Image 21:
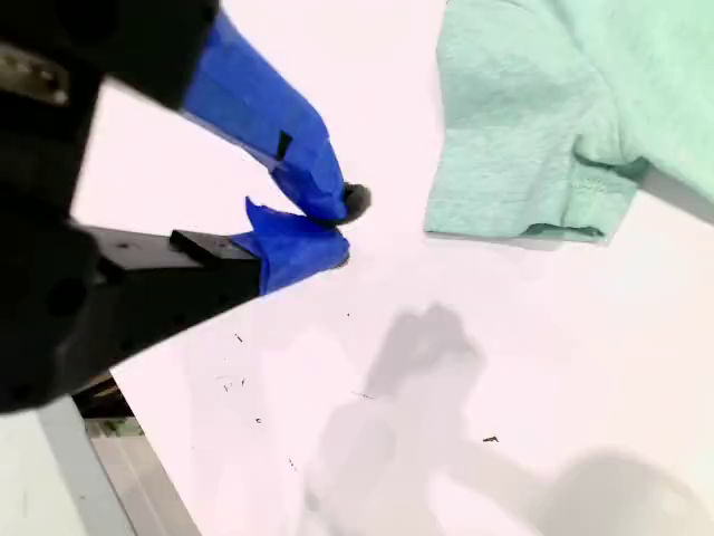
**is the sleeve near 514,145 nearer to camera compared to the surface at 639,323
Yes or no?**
No

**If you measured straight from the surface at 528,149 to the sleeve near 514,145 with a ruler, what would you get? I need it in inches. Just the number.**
0.2

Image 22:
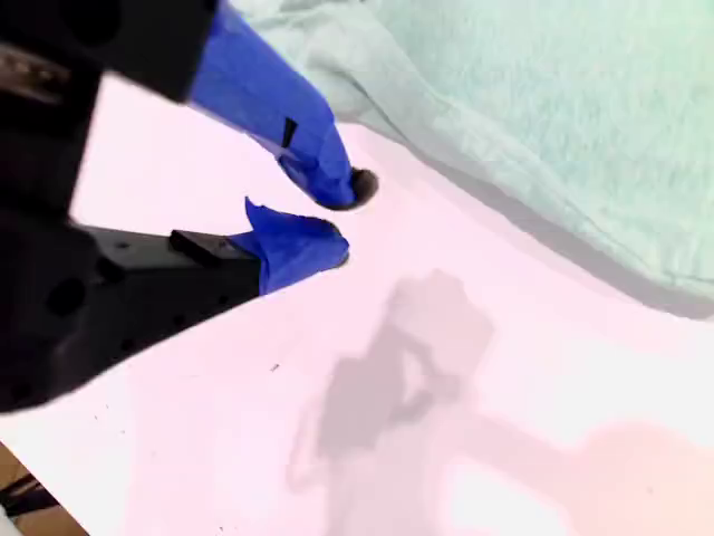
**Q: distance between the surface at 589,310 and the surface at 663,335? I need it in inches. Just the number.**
0.7

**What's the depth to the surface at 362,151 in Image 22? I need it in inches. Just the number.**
6.8

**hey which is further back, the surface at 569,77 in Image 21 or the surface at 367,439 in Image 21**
surface at 367,439 in Image 21

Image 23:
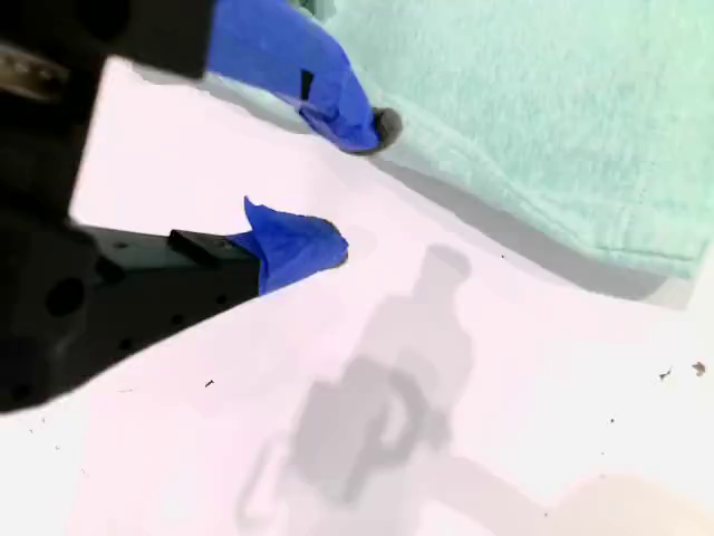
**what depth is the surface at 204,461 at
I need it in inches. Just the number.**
7.0

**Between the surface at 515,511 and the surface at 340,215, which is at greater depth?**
surface at 340,215

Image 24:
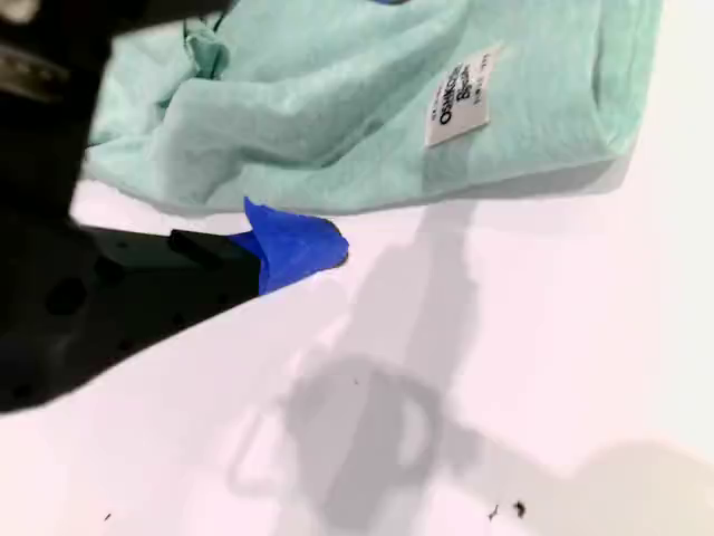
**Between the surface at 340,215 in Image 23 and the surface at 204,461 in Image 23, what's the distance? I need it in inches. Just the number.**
4.5

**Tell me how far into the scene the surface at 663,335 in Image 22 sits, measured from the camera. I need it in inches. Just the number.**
4.4

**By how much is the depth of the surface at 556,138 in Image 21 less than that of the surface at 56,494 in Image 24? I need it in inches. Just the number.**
2.9

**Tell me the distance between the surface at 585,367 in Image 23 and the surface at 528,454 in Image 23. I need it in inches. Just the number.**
1.1

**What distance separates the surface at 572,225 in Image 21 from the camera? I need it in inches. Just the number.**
4.9

